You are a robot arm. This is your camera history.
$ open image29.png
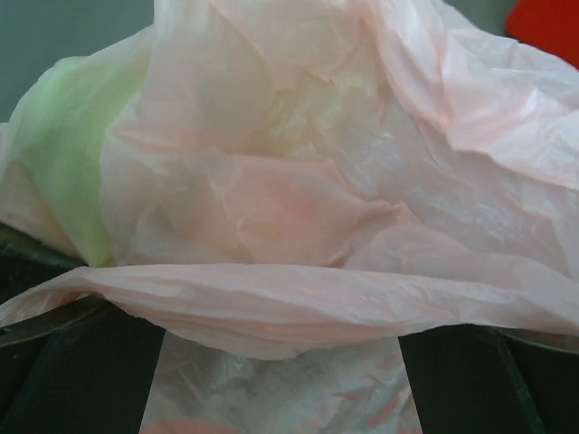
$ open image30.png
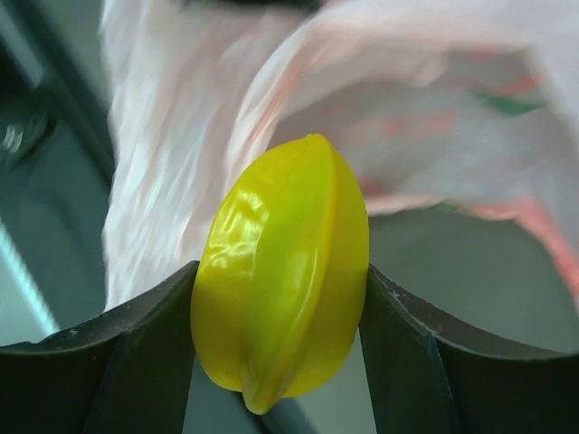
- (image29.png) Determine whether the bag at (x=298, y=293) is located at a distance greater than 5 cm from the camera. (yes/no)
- Yes
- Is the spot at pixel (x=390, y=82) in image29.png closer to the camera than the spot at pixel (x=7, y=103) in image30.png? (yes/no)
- Yes
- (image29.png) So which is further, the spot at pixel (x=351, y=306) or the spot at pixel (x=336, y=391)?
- The spot at pixel (x=336, y=391)
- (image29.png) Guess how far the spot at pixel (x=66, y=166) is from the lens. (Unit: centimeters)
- 13.3 cm
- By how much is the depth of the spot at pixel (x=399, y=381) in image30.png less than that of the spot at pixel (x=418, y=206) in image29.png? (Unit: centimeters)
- 5.8 cm
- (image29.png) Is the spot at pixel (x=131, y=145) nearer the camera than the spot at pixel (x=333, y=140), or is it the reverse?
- The spot at pixel (x=131, y=145)
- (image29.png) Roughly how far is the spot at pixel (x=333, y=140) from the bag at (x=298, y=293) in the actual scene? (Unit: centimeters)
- 8.9 cm
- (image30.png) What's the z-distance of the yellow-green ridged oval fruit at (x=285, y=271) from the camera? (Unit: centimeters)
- 10.6 cm
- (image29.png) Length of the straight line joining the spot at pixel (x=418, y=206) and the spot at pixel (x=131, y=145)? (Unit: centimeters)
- 11.5 cm
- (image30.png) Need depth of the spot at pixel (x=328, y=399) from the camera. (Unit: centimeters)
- 25.5 cm
